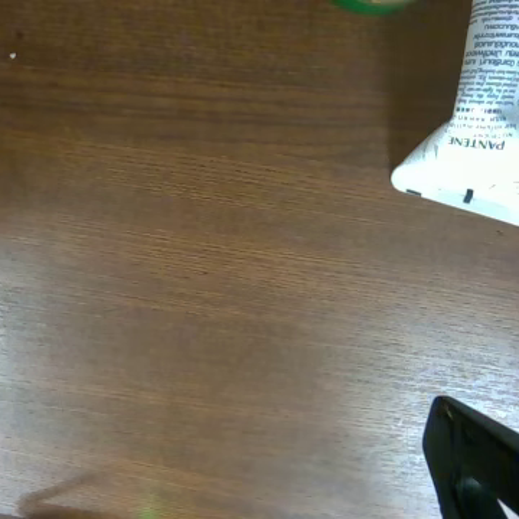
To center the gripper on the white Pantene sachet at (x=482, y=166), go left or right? My answer: right.
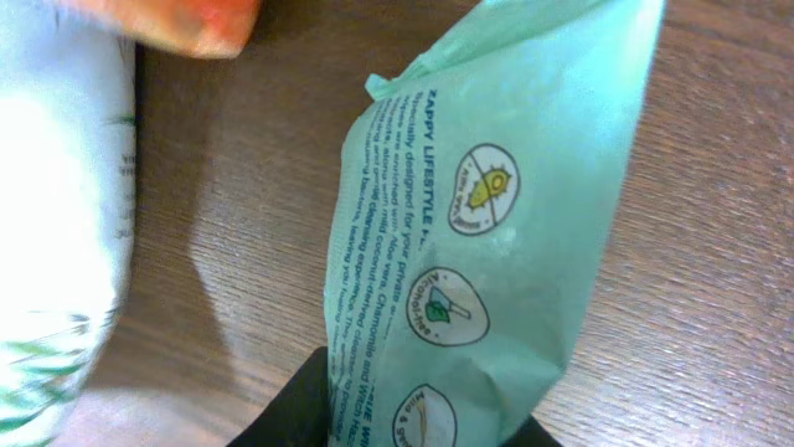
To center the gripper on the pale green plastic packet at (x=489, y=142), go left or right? My answer: right.
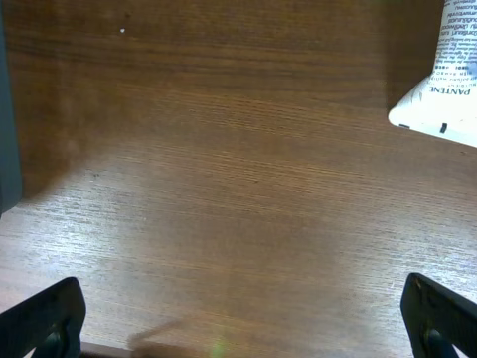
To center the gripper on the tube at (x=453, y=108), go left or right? My answer: right.
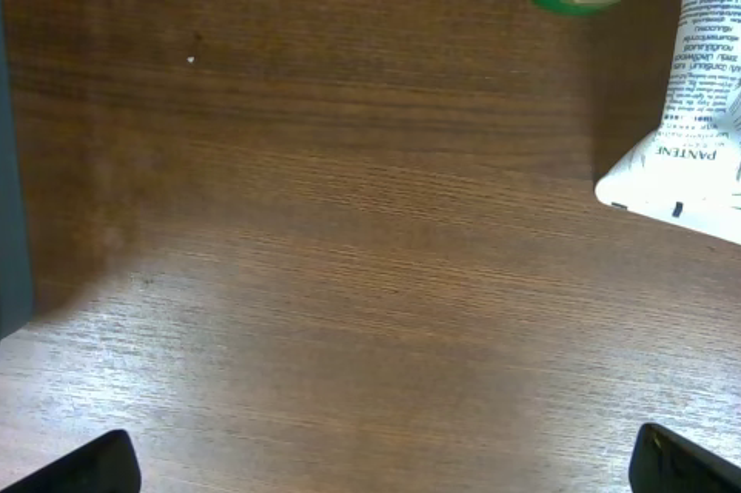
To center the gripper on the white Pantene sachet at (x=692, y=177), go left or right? My answer: right.
